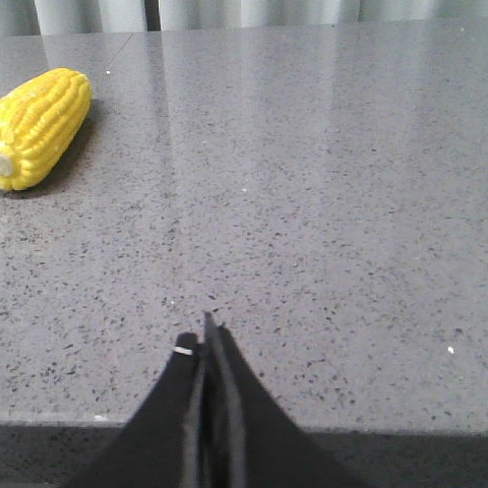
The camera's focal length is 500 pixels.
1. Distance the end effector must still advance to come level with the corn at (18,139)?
19.1 cm
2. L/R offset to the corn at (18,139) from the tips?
10.7 cm left
